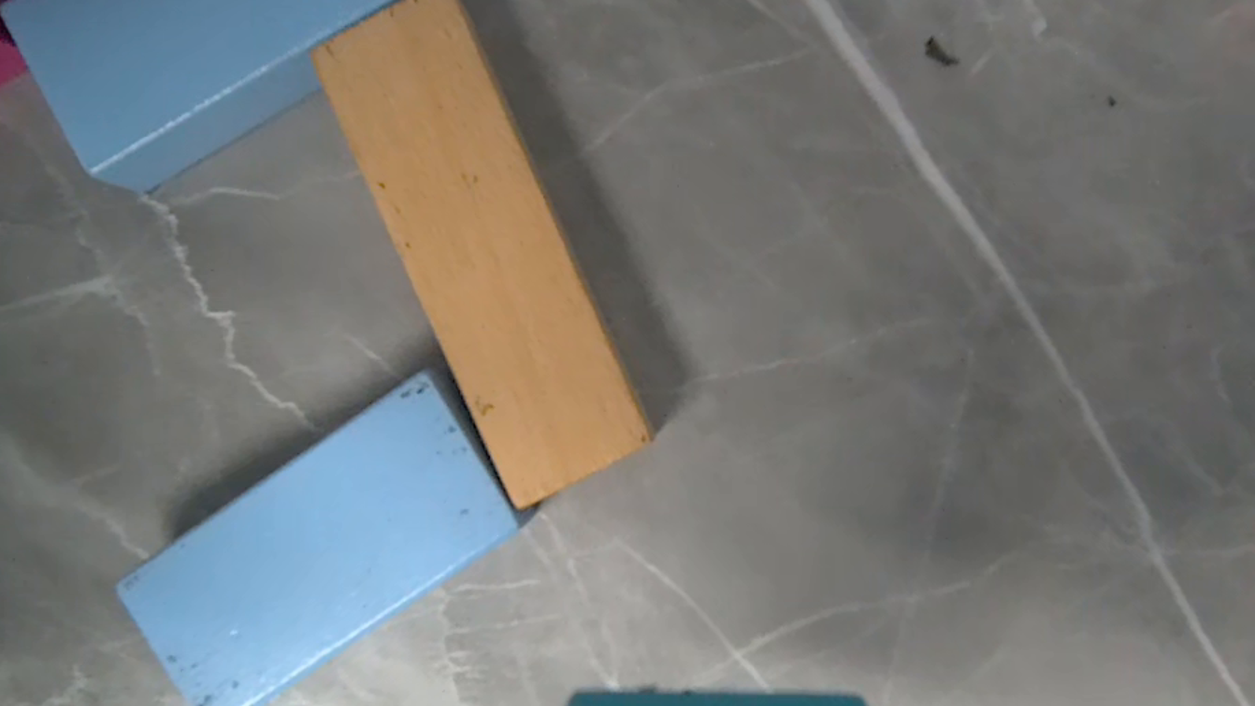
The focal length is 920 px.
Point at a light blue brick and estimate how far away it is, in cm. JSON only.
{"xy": [385, 508], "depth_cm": 14.9}
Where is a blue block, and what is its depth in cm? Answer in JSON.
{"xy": [166, 34], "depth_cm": 14.4}
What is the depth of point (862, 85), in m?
0.16
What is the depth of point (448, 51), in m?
0.14
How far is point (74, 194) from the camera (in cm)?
16.1
